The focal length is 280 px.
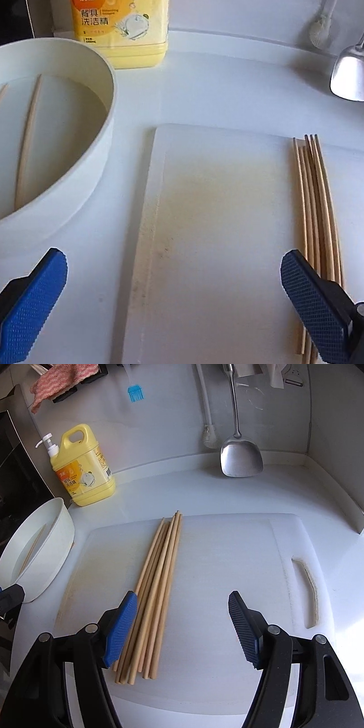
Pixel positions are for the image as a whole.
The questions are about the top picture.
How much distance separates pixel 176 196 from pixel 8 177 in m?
0.172

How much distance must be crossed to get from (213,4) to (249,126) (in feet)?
0.723

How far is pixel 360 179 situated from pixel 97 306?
12.75 inches

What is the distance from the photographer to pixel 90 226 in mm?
244

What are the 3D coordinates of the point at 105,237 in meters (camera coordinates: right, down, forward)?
(-0.069, 0.050, 0.239)

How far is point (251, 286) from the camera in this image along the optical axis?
0.213 metres

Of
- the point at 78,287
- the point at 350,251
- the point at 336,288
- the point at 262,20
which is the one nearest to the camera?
the point at 336,288

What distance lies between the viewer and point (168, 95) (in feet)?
1.173

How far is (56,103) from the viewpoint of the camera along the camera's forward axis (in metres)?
0.299

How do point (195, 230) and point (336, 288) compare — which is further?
point (195, 230)

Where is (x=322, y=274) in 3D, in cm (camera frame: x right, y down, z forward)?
(12.8, 8.4, 21.7)

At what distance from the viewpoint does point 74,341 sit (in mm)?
184

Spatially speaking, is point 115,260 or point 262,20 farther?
point 262,20

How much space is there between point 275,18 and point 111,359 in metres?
0.510

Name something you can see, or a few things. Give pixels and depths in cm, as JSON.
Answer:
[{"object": "white bowl", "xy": [67, 207], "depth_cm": 20.9}, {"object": "steel spatula", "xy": [352, 77], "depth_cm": 37.2}, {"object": "white cutting board", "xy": [219, 234], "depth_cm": 23.9}]

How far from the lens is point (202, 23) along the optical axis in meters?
0.402

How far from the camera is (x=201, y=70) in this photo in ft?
1.319

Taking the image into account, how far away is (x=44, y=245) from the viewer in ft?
0.742
